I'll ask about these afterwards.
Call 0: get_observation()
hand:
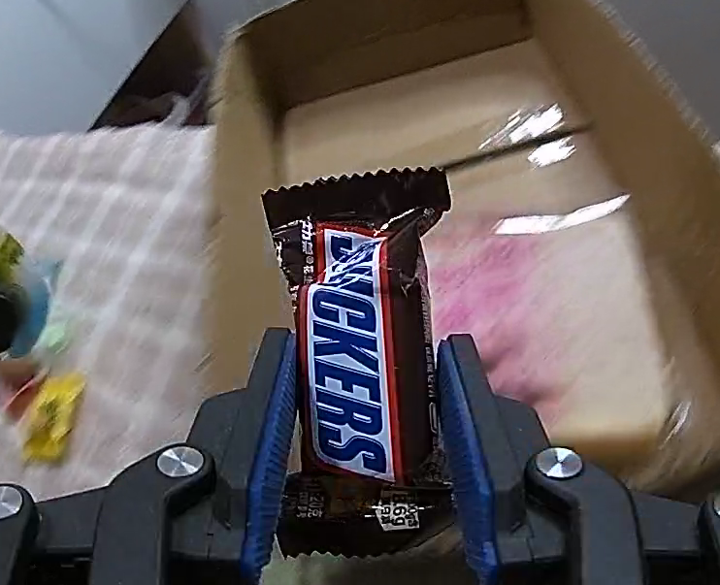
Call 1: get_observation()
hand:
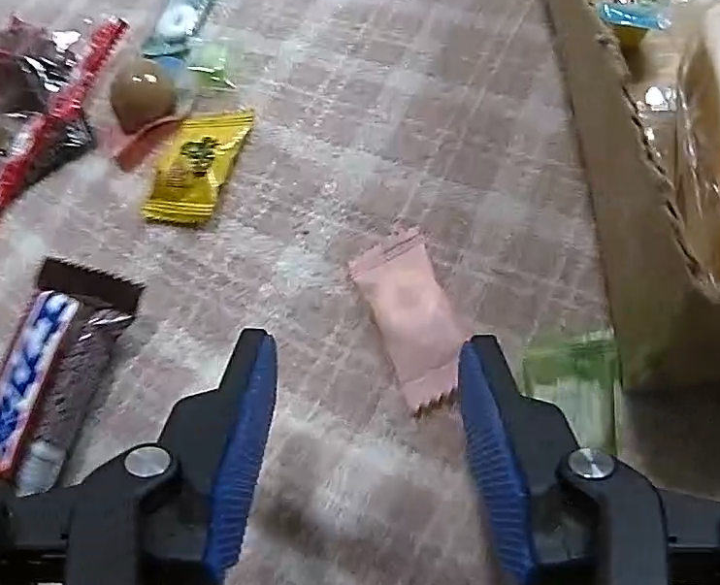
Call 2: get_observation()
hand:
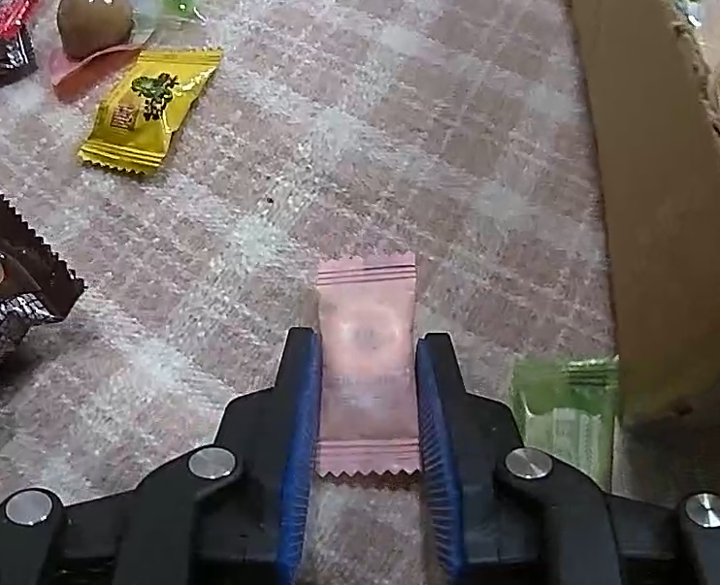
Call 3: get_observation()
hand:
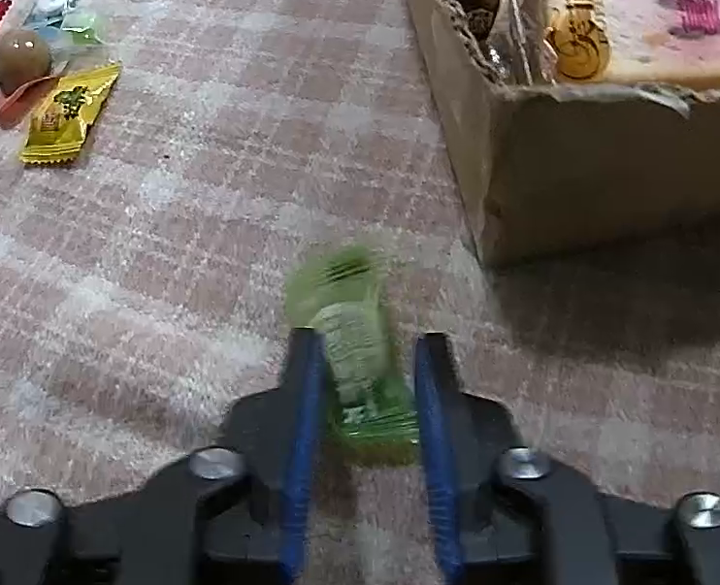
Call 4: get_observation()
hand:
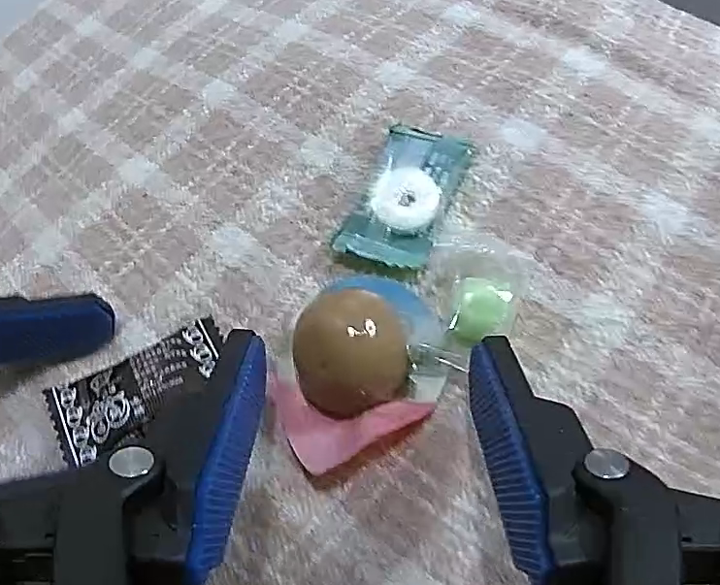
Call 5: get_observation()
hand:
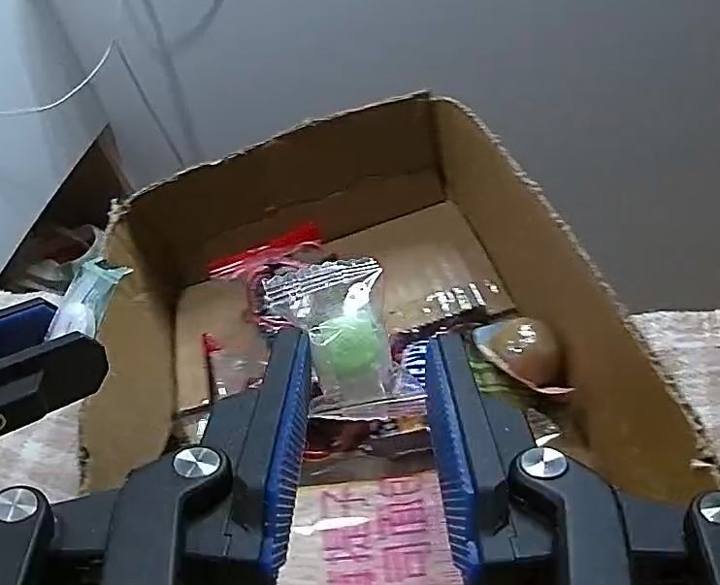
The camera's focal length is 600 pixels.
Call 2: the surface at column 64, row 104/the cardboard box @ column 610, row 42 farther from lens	the surface at column 64, row 104
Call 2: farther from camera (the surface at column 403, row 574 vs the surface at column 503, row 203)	the surface at column 503, row 203
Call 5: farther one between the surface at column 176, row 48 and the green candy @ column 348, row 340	the surface at column 176, row 48
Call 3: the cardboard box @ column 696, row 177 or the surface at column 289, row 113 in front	the cardboard box @ column 696, row 177
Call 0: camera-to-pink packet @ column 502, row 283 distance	18.5 cm
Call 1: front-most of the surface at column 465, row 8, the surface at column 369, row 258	the surface at column 369, row 258
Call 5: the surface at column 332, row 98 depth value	64.5 cm
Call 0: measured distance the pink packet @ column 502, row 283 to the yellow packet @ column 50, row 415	21.6 cm
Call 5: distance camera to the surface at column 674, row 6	47.5 cm
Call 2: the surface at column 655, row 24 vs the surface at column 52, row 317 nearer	the surface at column 655, row 24
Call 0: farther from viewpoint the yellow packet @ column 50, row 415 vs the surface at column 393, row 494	the yellow packet @ column 50, row 415
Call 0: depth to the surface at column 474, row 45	30.6 cm
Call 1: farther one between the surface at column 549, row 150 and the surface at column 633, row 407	the surface at column 549, row 150
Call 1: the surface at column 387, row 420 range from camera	15.3 cm
